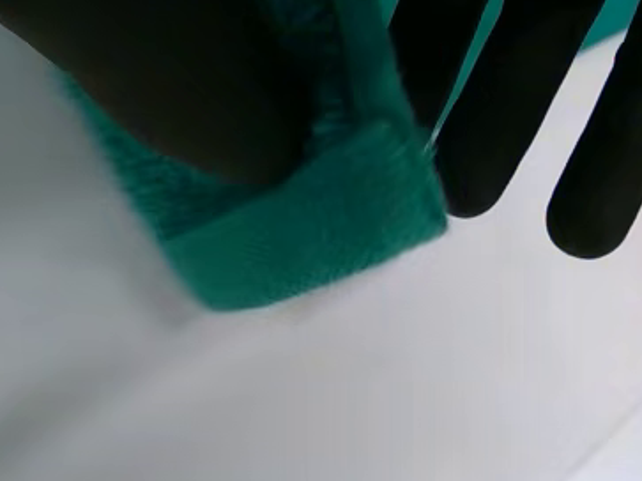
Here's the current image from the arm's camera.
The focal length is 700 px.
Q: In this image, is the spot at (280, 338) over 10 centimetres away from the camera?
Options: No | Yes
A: Yes
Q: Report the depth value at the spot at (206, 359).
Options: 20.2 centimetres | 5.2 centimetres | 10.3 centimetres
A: 20.2 centimetres
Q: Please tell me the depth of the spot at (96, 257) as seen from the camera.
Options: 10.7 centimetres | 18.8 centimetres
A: 18.8 centimetres
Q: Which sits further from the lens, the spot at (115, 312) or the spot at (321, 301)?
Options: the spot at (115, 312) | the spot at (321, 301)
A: the spot at (321, 301)
